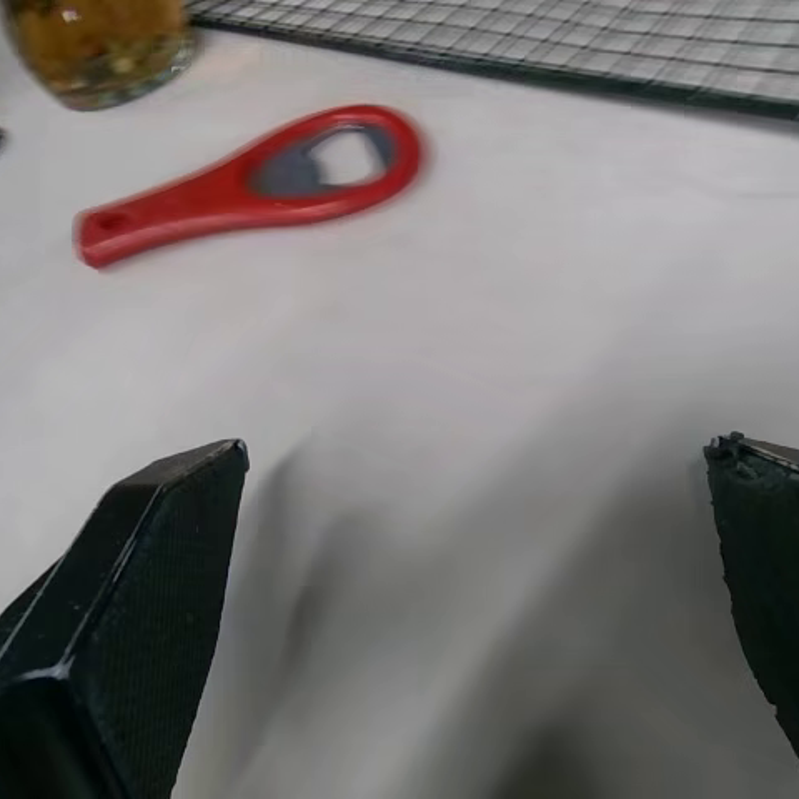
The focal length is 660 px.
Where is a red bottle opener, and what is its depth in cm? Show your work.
Position in the image: (263, 187)
Edge pixels: (77, 249), (416, 136)
Size in the image = √((416 − 77)² + (249 − 136)²) = 357 px
Physical size ≈ 9.1 cm
Distance = focal length × physical size ÷ size in the image = 660 × 9.1 ÷ 357 = 16.8 cm
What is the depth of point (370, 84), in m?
0.194
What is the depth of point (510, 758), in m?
0.086
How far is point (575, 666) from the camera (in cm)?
9.1
